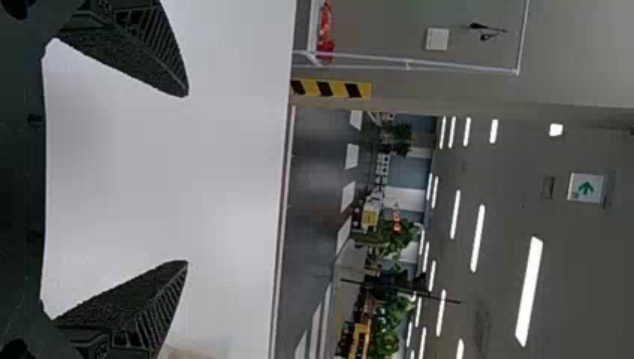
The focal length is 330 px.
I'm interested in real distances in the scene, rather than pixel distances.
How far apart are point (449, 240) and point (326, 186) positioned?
15.960 ft

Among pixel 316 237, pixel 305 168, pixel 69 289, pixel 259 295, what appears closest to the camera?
pixel 69 289

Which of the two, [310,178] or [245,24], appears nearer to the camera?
[245,24]

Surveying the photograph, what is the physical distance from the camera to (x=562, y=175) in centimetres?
332.3

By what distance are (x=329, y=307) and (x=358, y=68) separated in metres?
5.34

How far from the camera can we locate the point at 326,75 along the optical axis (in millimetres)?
2130

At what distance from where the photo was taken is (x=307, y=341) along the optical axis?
4.84 m

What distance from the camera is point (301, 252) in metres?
4.02

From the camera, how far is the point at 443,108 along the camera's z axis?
7.580ft

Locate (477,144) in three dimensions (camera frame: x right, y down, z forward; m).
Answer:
(3.512, -0.740, 7.056)

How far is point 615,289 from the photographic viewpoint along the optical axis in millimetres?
2385

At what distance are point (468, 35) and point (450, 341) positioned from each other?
6.76 meters

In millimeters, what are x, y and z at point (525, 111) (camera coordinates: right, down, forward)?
(1351, -433, 2082)

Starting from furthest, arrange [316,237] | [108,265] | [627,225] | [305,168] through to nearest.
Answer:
[316,237] > [305,168] > [627,225] > [108,265]

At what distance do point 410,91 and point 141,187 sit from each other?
6.423 ft

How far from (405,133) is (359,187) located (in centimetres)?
545.8

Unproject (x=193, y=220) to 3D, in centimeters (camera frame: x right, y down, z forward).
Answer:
(-13.8, 4.8, 36.2)

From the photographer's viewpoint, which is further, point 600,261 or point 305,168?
point 305,168

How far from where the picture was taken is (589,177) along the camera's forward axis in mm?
2594

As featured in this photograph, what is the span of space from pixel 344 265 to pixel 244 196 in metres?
7.56

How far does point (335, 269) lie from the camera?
658.7 cm

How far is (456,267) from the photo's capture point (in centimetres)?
734.5

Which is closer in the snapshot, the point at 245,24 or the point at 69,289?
the point at 69,289
